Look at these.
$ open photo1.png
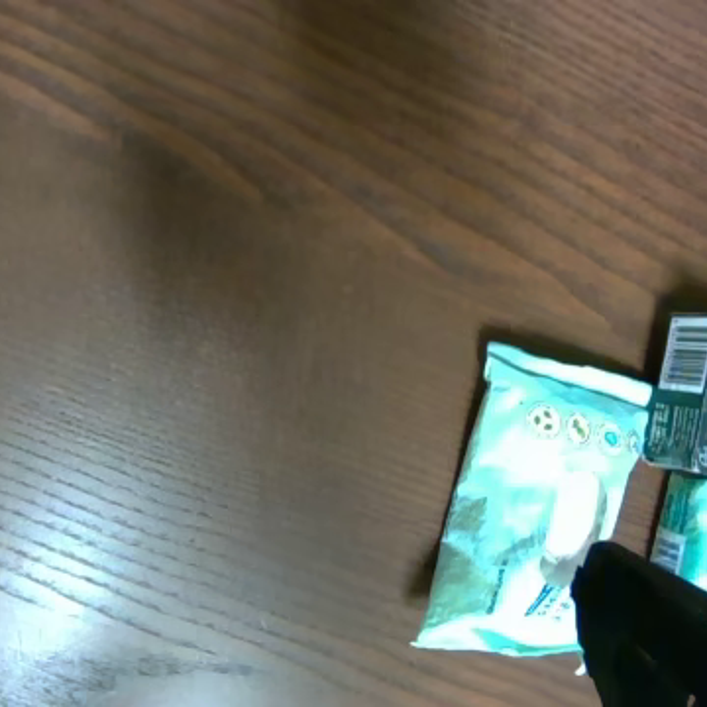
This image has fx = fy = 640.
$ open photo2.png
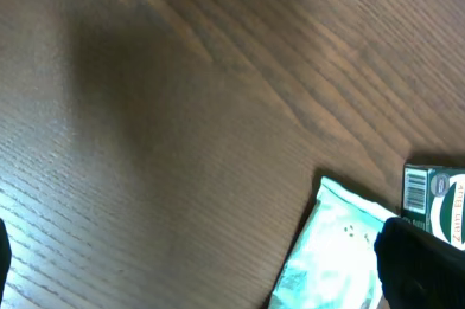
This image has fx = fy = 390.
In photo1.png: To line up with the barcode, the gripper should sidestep right.
